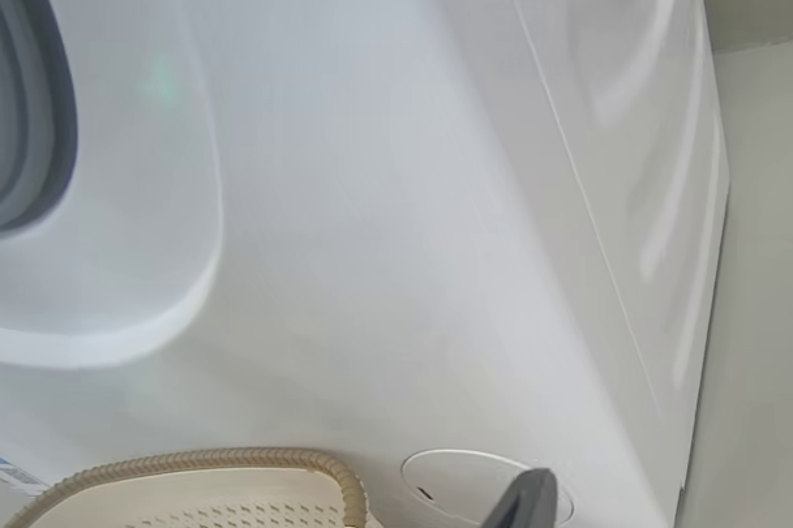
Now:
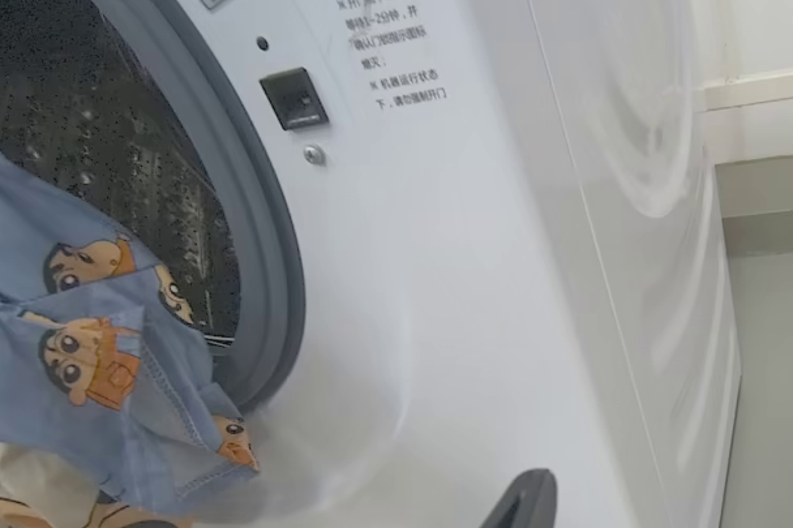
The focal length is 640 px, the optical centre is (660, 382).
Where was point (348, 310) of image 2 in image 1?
[108, 28]
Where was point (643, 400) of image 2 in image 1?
[580, 169]
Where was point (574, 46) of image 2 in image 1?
out of view
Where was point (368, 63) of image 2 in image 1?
out of view
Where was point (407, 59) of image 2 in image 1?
out of view
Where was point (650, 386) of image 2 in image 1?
[591, 152]
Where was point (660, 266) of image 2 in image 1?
out of view
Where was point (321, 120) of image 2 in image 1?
out of view
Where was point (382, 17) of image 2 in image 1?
out of view
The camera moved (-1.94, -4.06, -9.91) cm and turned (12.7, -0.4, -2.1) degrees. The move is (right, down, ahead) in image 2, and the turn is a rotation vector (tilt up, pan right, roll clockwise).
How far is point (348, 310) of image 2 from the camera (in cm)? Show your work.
Match in image 1: (108, 28)
Lens distortion: too large to triangulate
Depth ~ 32.6 cm
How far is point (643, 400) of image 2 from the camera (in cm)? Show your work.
Match in image 1: (580, 169)
Lens distortion: small
With the camera's turn undone = (580, 169) rotated by (-12.7, 0.4, 2.1) degrees = (593, 316)
Disparity in y = 316 - 400 = -84 px
Pixels from centre = 316 - 382 = -66 px
Depth = (focal length * move down - pixels from centre * move ahead) / disparity = (640 * (-4.06) - (-66) * (-9.91)) / (-84) = (-2598.4 - 654.06) / (-84) = -3252.46 / (-84) = 38.7 cm
